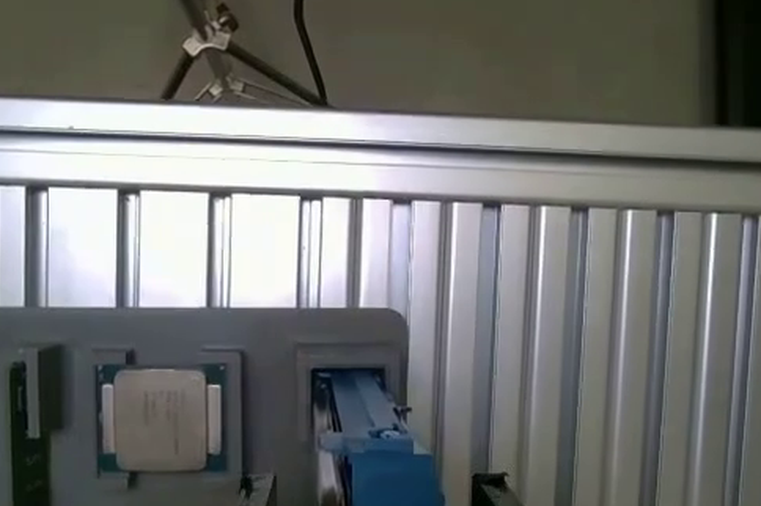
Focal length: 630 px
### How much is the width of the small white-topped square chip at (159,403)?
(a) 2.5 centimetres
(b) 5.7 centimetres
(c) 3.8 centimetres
(c)

